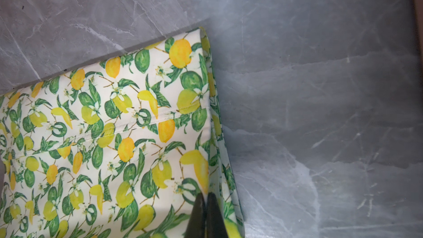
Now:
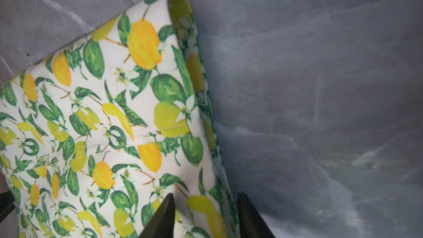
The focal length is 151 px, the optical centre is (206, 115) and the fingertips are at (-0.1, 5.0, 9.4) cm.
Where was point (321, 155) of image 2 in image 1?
[290, 146]
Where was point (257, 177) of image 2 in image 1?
[252, 163]
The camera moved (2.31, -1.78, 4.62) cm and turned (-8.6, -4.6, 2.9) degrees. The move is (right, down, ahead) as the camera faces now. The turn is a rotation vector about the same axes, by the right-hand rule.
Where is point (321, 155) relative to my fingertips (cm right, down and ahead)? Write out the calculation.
Match in image 1: (290, 146)
Lens distortion: small
Corrected for the turn = (290, 146) rotated by (8.6, 4.6, -2.9) degrees = (306, 119)
Disparity in y = 119 - 155 = -36 px
Pixels from centre = 119 - 115 = 4 px
Depth = (focal length · move down - pixels from centre · move ahead) / disparity = (151 · (-1.78) - 4 · 4.62) / (-36) = (-268.78 - 18.48) / (-36) = -287.26 / (-36) = 8.0 cm
Right of the camera ≈ 6.2 cm
Down from the camera ≈ 2.0 cm
Offset = (right, down, depth) - fingertips = (6.2, 2.0, 8.0) - (-0.1, 5.0, 9.4) = (6.3, -3.0, -1.4) cm
Between the fingers? no
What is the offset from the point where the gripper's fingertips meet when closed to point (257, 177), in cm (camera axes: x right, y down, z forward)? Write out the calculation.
Match in image 1: (252, 163)
Lens distortion: small
Corrected for the turn = (252, 163) rotated by (8.6, 4.6, -2.9) degrees = (266, 137)
Disparity in y = 137 - 177 = -40 px
Pixels from centre = 137 - 115 = 22 px
Depth = (focal length · move down - pixels from centre · move ahead) / disparity = (151 · (-1.78) - 22 · 4.62) / (-40) = (-268.78 - 101.64) / (-40) = -370.42 / (-40) = 9.3 cm
Right of the camera ≈ 3.2 cm
Down from the camera ≈ 3.6 cm
Offset = (right, down, depth) - fingertips = (3.2, 3.6, 9.3) - (-0.1, 5.0, 9.4) = (3.3, -1.4, -0.1) cm
Between the fingers? maybe
